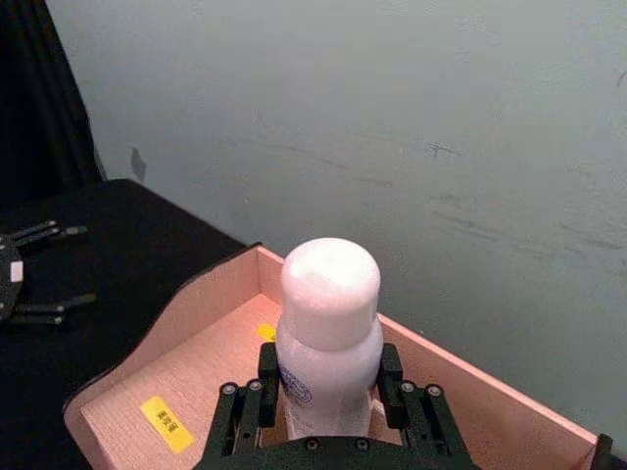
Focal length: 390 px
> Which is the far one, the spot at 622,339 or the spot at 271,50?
The spot at 271,50
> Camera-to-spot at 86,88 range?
Roughly 78.5 centimeters
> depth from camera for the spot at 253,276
Roughly 36.2 centimeters
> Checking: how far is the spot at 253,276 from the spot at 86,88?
Roughly 67.9 centimeters
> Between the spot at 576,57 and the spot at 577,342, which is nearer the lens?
The spot at 576,57
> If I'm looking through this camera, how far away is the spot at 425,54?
Roughly 29.9 centimeters
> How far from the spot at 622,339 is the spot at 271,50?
Roughly 40.6 centimeters
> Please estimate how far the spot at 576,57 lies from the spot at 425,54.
Roughly 10.2 centimeters
